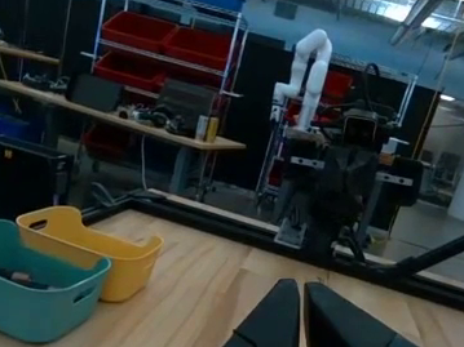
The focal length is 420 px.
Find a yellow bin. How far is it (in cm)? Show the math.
Pixel: (71, 245)
Endpoints: (20, 230), (149, 275)
Apparent size = √((149 - 20)² + (275 - 230)²) = 137 px
Physical size ≈ 14.7 cm
Distance = focal length × physical size / apparent size = 420 × 14.7 / 137 = 45.1 cm
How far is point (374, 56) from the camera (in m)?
4.064
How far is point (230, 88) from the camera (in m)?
3.416
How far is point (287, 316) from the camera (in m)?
0.081
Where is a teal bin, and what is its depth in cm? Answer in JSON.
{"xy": [31, 312], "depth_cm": 35.5}
